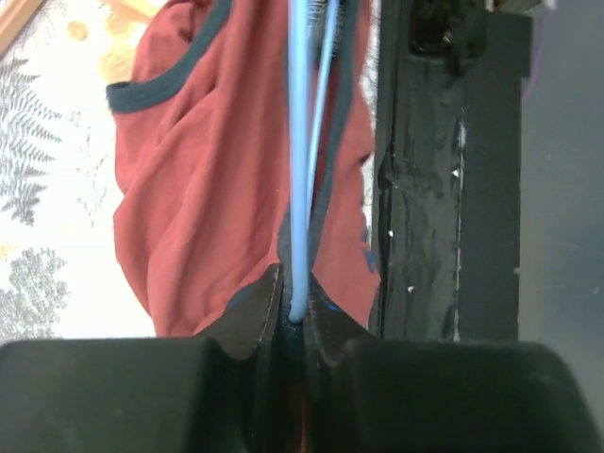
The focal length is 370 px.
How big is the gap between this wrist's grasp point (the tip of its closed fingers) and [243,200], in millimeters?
107

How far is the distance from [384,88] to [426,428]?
35.5 cm

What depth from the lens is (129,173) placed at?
0.259m

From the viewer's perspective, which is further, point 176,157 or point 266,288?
point 176,157

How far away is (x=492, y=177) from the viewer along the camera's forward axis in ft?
1.098

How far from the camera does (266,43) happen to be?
214mm

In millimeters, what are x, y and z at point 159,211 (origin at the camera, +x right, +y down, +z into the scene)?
(-95, -13, 259)

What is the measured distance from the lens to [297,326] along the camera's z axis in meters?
0.105

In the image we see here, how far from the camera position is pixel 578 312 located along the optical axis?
0.324 m

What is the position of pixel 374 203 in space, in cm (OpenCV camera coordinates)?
(7.1, -2.4, 33.3)

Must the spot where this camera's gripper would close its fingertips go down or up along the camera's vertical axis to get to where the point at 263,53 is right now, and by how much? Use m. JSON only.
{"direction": "up", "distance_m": 0.121}

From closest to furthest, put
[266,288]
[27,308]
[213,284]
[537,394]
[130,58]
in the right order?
[537,394]
[266,288]
[213,284]
[27,308]
[130,58]

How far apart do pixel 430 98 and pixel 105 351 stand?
36.7 cm

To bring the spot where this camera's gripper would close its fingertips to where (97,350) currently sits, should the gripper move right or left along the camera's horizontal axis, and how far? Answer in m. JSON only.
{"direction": "left", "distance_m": 0.017}

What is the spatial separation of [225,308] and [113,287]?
0.120m

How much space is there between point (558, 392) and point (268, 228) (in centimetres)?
22.9

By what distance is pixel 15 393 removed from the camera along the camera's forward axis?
1.22 inches

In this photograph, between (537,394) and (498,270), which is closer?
(537,394)

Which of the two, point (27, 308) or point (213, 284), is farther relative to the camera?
point (27, 308)

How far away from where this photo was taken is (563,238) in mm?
331

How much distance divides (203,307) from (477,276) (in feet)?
0.771

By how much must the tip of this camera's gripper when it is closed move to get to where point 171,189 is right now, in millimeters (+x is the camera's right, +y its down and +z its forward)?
(-86, -47, 111)

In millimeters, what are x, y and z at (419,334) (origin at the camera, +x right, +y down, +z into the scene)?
(109, 91, 321)

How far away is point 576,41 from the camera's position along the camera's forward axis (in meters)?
0.351

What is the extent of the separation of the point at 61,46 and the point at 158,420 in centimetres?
41.0

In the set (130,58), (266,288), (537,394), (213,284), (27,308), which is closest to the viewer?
(537,394)

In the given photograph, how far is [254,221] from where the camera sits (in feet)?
0.821
